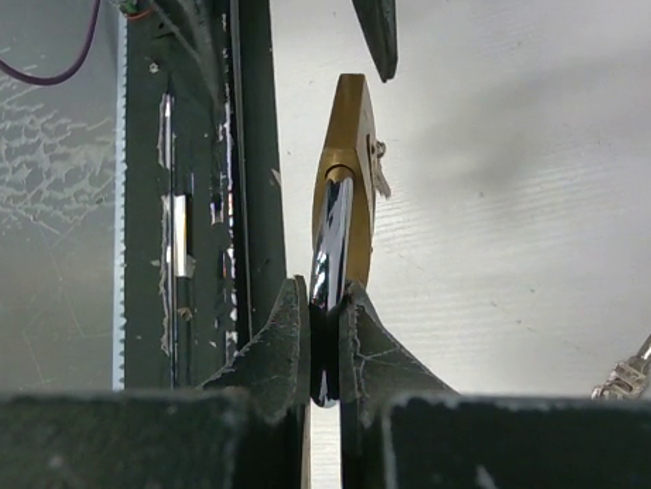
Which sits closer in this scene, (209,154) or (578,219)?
(578,219)

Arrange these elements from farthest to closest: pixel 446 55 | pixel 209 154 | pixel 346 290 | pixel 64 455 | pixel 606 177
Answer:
pixel 209 154
pixel 446 55
pixel 606 177
pixel 346 290
pixel 64 455

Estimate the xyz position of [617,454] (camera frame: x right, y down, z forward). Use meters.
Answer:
(0.017, 0.012, 0.033)

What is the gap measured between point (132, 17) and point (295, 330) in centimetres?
51.7

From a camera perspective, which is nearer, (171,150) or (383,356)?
(383,356)

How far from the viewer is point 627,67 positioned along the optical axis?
0.33m

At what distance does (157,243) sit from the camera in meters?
0.47

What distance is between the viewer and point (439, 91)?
385mm

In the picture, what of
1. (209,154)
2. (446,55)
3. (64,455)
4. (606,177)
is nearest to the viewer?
(64,455)

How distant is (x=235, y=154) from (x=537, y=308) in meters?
0.26

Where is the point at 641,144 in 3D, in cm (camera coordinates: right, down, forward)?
(18.9, -6.0, 32.2)

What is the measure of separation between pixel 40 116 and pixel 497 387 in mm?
516

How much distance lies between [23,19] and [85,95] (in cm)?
16.4

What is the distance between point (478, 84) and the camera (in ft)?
1.23

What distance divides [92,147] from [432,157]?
1.100 ft

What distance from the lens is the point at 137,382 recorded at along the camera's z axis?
458 mm

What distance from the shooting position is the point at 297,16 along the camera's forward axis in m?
0.45

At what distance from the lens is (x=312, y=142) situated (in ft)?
1.40

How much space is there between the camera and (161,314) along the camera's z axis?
0.46 meters

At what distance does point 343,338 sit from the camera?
102 millimetres

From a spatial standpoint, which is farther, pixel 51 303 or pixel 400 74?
pixel 51 303

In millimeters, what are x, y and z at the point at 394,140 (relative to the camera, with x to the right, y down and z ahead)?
(50, -75, 395)

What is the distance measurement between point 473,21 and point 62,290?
0.42m
